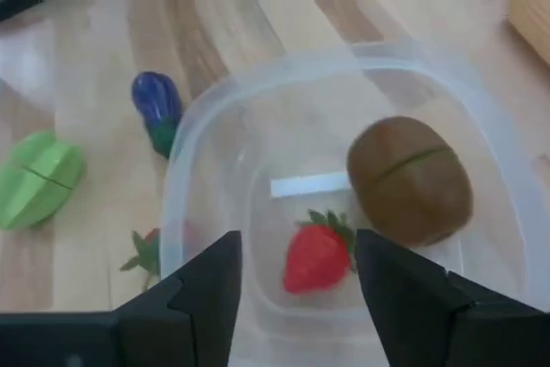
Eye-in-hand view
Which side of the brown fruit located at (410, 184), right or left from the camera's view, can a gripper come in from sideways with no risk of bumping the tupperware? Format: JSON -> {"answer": "right"}
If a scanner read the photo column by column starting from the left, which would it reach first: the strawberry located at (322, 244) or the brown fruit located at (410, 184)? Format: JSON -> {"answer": "the strawberry"}
